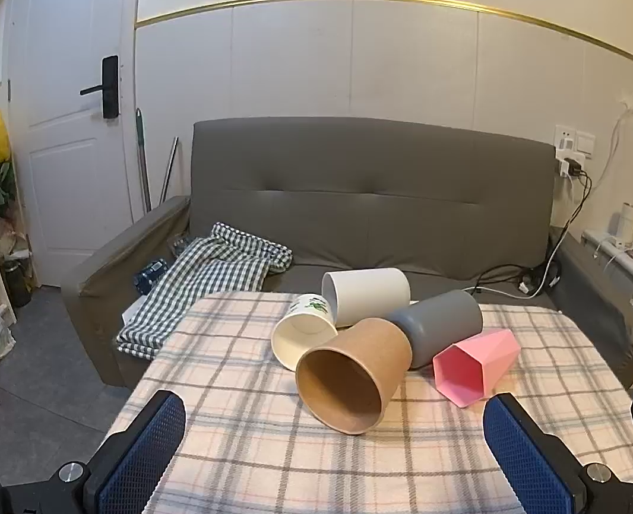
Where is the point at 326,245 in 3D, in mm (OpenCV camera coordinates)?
(32, -36, 1126)

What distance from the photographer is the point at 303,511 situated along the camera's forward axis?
232 mm

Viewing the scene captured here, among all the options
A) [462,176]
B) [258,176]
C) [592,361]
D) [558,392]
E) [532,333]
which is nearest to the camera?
[558,392]

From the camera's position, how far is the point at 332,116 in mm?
1131

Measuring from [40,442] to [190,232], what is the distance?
875 millimetres

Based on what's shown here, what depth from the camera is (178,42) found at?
1.09 m

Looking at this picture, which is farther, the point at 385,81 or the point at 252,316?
the point at 385,81

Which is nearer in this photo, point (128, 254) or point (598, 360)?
point (598, 360)

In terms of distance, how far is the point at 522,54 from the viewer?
0.93m

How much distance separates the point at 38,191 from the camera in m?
1.44

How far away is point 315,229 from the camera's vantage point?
1123mm

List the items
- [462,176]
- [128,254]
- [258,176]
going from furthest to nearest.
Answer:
[258,176]
[462,176]
[128,254]

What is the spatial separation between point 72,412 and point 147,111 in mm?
1096

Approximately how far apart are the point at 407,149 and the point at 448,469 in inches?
36.56

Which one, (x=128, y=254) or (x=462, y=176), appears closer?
(x=128, y=254)

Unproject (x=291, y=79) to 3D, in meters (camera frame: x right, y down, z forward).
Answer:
(-0.087, -0.587, 1.102)

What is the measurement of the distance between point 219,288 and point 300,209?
0.37m

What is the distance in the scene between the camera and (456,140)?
995mm

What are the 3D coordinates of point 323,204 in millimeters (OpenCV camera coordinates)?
(20, -160, 1103)

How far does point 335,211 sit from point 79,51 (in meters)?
1.31

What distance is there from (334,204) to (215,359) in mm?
763

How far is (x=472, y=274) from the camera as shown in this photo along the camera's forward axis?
1.07 metres

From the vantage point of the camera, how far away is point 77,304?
0.74 m
